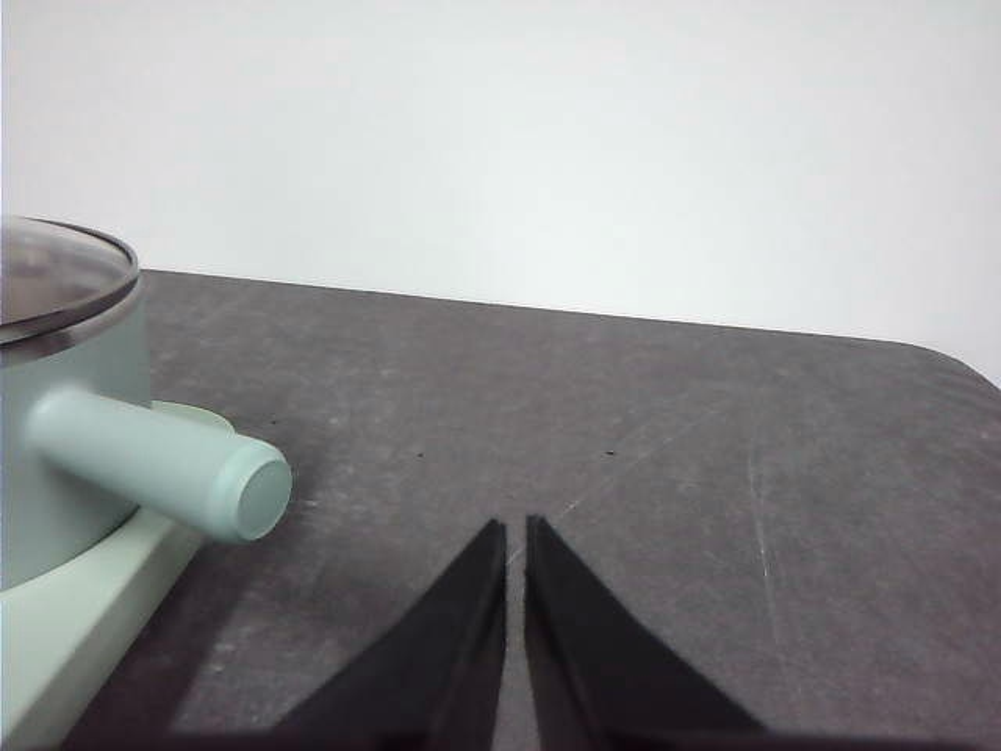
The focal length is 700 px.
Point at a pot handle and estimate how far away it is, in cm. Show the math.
Pixel: (158, 460)
Opposite edges: (41, 398), (285, 508)
Size in pixels = √((285 - 41)² + (508 - 398)²) = 268 px
Physical size ≈ 8.7 cm
Distance = focal length · physical size / size in pixels = 700 · 8.7 / 268 = 22.7 cm
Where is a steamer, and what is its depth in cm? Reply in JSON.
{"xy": [55, 423], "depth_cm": 22.4}
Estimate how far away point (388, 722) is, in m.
0.068
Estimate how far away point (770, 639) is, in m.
0.327
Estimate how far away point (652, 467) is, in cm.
46.0
